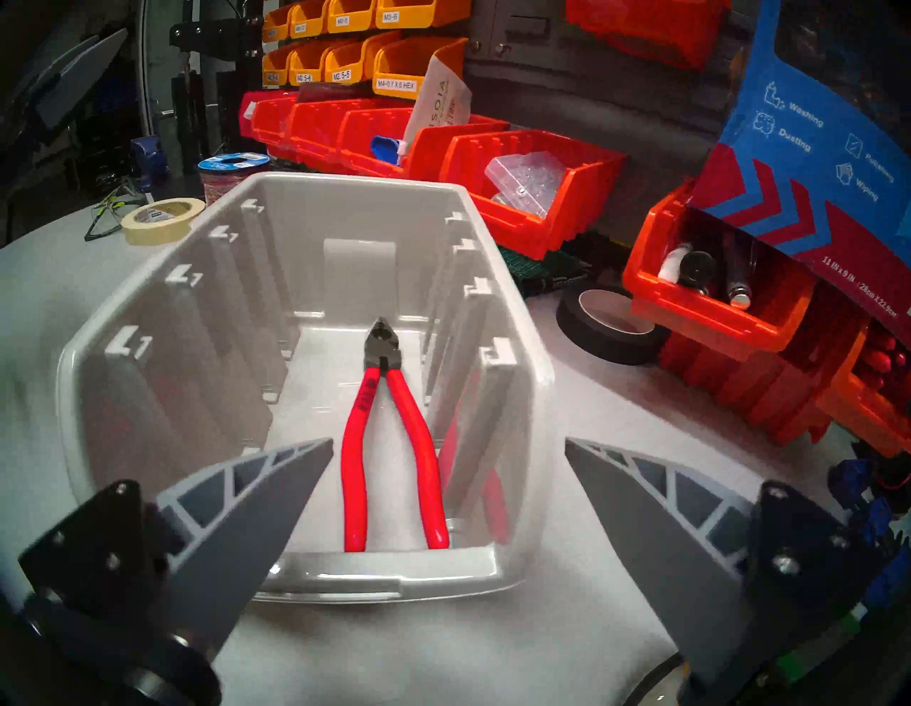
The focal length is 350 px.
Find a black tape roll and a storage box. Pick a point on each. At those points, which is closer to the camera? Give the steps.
Black tape roll: pixel (596, 320), depth: about 32.0 cm
Storage box: pixel (188, 373), depth: about 13.9 cm
Comparison: 13.9 < 32.0
Closer to the camera: storage box
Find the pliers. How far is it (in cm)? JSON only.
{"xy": [381, 346], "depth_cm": 25.5}
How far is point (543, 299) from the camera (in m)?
0.387
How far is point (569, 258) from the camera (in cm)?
44.7
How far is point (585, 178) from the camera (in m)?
0.233
